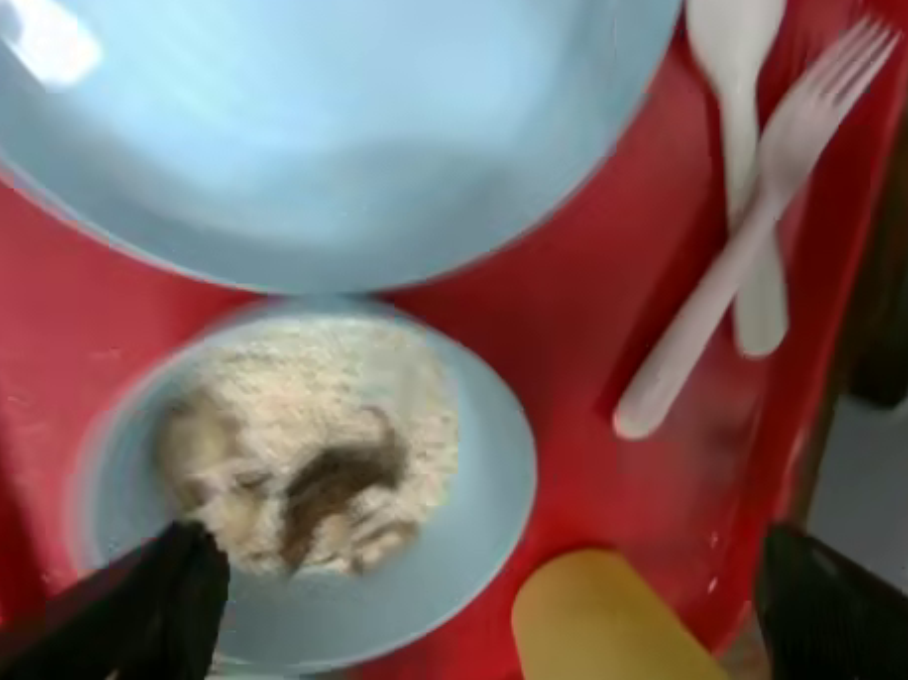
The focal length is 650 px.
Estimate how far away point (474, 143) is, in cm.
19.5
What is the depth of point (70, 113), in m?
0.157
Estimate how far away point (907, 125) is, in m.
0.234
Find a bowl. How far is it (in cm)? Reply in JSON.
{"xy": [306, 131], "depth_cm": 18.0}
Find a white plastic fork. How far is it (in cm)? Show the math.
Location: (809, 115)
Edges: (617, 429), (871, 20)
Span in the image = sqrt((871 - 617)^2 + (429 - 20)^2) = 481 px
Actual span: about 16.6 cm
Distance = focal length * actual span / span in the image = 650 * 16.6 / 481 = 22.4 cm
